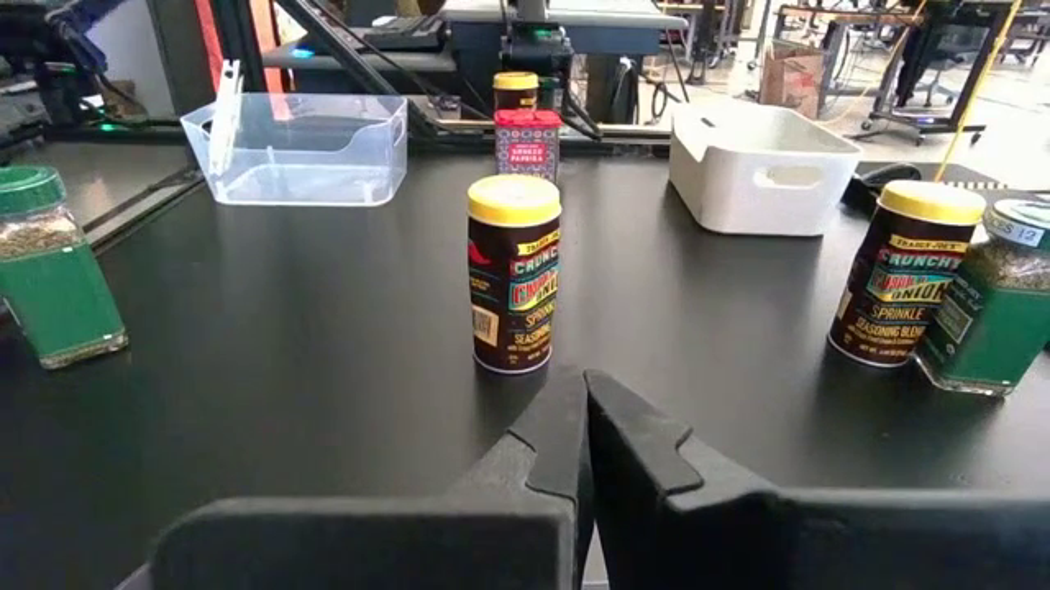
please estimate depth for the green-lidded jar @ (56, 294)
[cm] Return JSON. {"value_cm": 30.1}
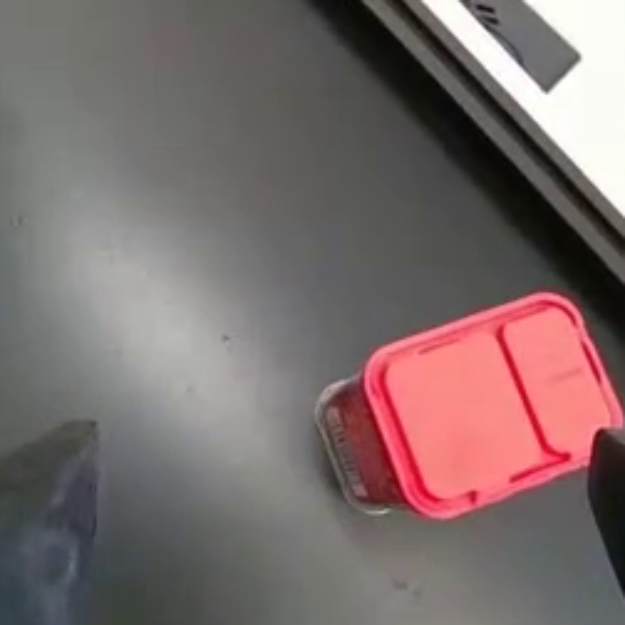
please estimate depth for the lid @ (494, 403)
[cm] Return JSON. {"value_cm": 21.2}
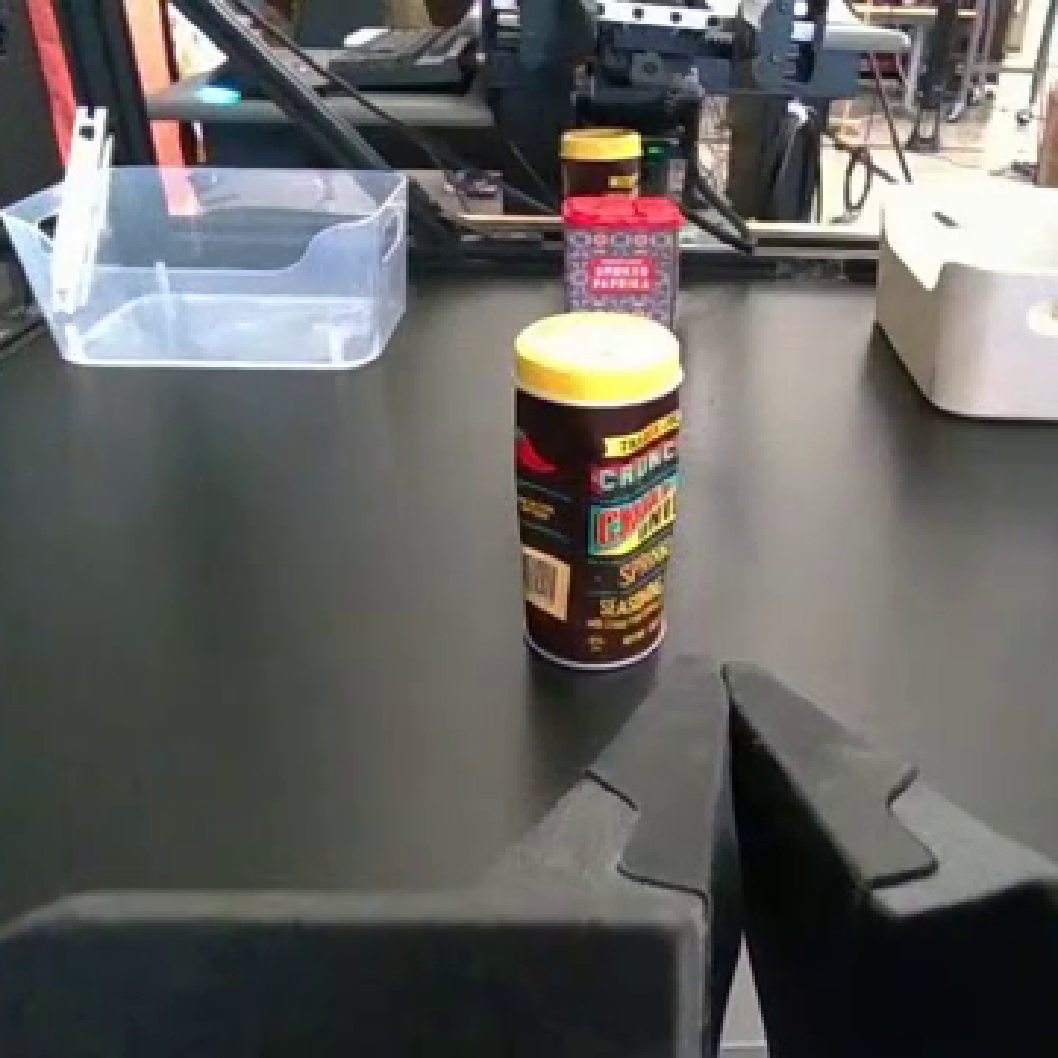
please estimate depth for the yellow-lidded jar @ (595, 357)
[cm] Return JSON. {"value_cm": 27.5}
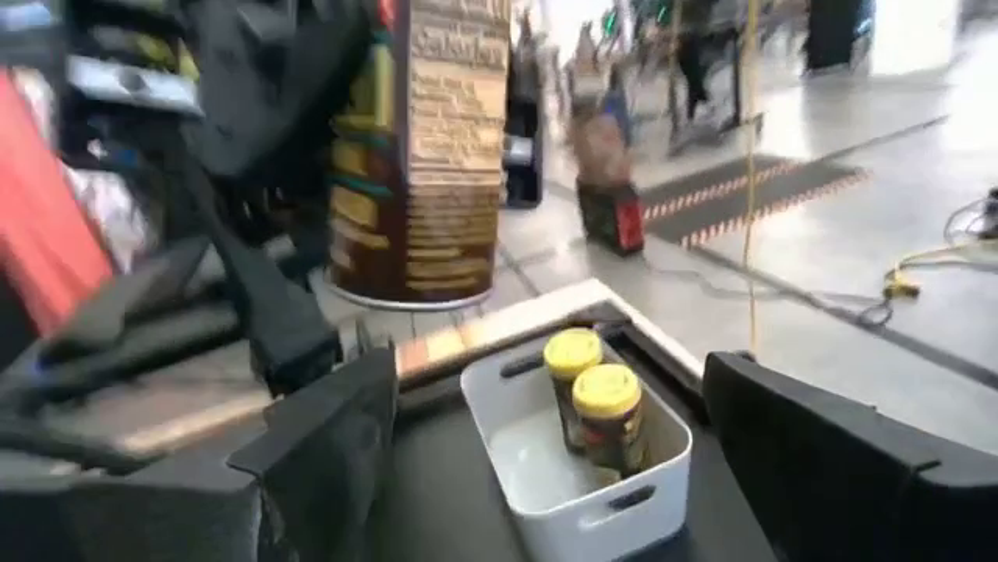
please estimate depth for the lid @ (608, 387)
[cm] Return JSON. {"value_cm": 37.4}
